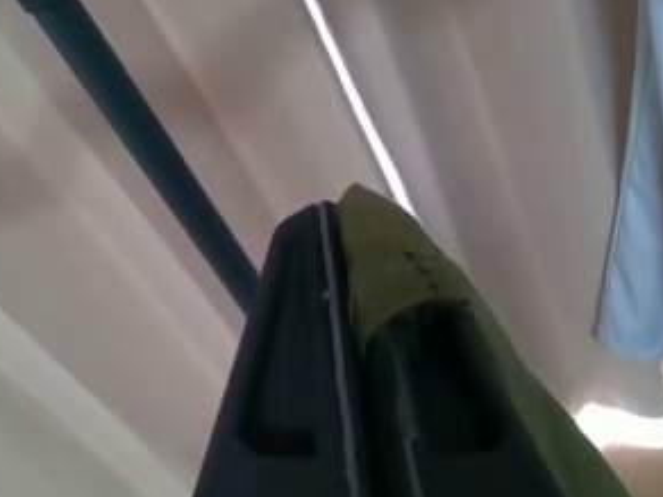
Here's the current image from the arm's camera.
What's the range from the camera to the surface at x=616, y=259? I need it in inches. Close to 32.9 in.
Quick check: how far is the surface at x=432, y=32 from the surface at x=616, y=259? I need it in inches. I'd say 13.5 in.
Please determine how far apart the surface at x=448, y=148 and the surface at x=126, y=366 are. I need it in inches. 17.6 in or so.
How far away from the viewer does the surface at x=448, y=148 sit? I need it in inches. Approximately 29.1 in.
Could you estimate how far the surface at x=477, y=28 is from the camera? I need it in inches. Roughly 27.2 in from the viewpoint.
